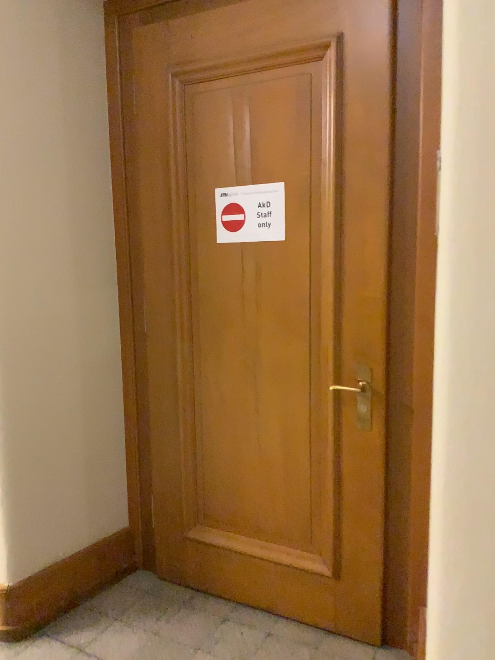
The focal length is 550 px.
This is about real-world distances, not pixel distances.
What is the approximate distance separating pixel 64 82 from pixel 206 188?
71 centimetres

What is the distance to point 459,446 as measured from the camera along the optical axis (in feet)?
4.19

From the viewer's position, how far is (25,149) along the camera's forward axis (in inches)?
81.3

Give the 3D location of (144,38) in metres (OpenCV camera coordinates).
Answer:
(-0.42, -1.17, 2.25)

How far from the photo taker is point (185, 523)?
2426 mm

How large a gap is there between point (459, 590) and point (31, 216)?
6.14 ft

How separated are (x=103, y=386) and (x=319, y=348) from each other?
1.02 m

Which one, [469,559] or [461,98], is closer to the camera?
[461,98]

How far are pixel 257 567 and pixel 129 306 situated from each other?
1239 millimetres

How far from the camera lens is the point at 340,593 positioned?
2117 millimetres

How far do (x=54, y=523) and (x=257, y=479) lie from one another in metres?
0.87

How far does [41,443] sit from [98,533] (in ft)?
1.83

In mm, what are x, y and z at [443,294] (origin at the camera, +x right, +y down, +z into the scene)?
(461, -67, 1280)

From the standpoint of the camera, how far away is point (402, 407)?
6.36 feet

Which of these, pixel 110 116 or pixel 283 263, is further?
pixel 110 116

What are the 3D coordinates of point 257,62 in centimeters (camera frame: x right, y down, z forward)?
(4, -95, 199)

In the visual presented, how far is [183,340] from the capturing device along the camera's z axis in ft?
7.52

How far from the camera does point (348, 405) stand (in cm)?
200

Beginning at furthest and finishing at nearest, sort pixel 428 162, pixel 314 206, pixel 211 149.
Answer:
pixel 211 149 > pixel 314 206 > pixel 428 162

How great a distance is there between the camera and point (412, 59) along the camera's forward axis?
1.76 m

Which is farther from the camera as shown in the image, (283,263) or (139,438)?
(139,438)

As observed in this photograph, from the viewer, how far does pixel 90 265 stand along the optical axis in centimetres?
235

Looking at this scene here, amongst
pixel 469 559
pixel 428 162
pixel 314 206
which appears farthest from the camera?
pixel 314 206
